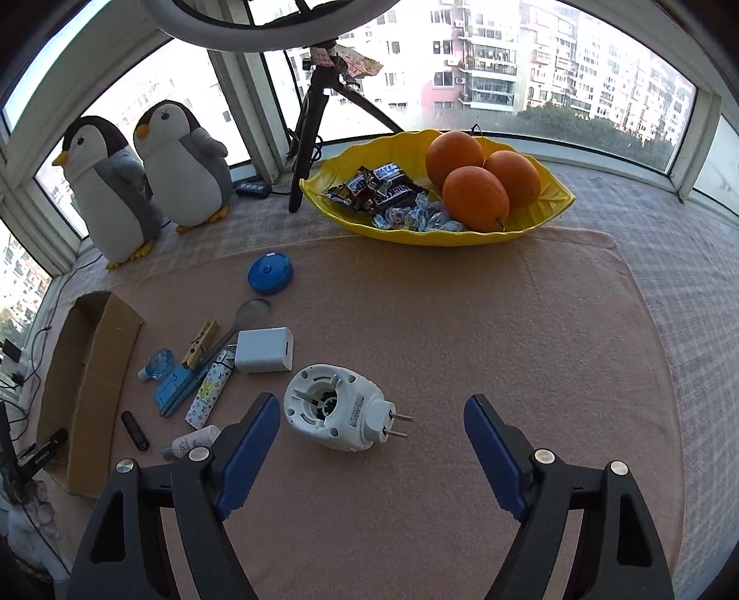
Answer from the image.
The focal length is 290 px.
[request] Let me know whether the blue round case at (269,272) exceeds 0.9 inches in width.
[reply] Yes
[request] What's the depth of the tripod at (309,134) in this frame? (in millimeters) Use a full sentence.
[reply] The camera sees the tripod at (309,134) at a depth of 276 millimeters.
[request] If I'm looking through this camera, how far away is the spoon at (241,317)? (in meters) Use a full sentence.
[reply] The distance from the camera to the spoon at (241,317) is 0.266 meters.
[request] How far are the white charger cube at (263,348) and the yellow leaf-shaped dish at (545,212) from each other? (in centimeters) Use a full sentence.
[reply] The 3D distance between the white charger cube at (263,348) and the yellow leaf-shaped dish at (545,212) comes to 32.0 centimeters.
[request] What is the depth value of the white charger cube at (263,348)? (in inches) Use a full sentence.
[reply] From where the picture was taken, the white charger cube at (263,348) is about 8.9 inches away.
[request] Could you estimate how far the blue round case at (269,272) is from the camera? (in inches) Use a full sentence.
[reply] The estimated depth of the blue round case at (269,272) from the camera is 11.0 inches.
